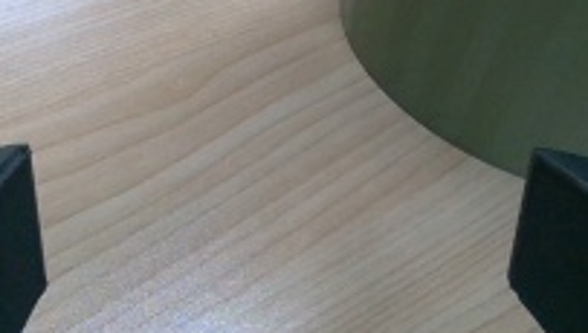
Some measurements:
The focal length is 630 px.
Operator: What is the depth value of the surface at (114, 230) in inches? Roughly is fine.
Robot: About 7 inches.
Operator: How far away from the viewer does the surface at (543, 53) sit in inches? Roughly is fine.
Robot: About 7 inches.
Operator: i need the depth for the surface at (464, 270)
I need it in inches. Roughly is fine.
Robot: About 7 inches.
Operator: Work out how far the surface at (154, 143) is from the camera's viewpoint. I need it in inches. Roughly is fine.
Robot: About 7 inches.
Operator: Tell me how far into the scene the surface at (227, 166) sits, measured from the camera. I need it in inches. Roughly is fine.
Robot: About 7 inches.
